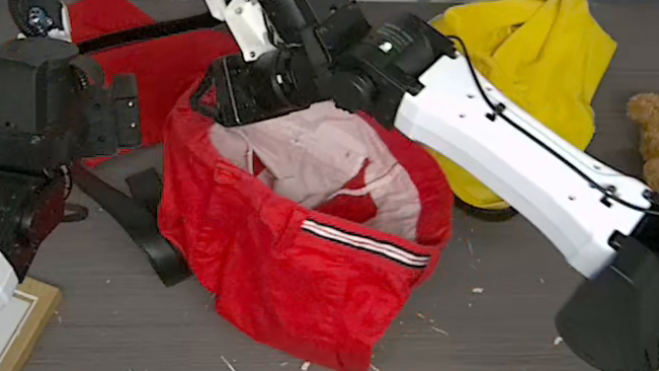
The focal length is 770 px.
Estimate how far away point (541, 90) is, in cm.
105.1
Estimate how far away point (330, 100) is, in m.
0.624
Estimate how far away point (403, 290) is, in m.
0.741
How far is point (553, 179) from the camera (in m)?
0.535
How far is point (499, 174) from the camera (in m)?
0.552
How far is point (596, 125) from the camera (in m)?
1.049
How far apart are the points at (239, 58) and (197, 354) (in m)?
0.383
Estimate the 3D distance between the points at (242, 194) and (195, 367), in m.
0.251
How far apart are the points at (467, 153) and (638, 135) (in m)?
0.579
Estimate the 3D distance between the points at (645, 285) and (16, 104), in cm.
43.8
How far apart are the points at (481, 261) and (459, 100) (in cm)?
45.4
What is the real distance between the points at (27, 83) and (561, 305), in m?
0.412
